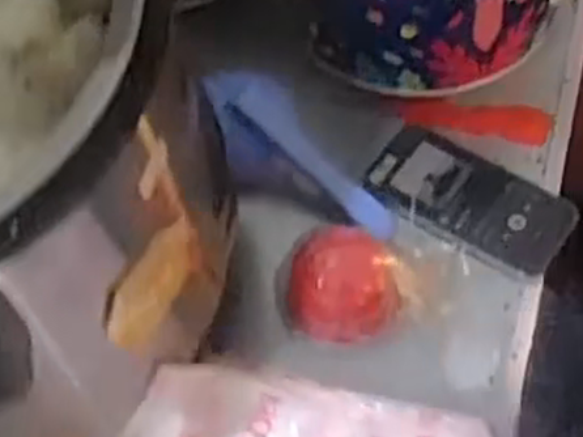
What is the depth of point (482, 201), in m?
0.836
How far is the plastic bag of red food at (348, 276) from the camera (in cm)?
78.4
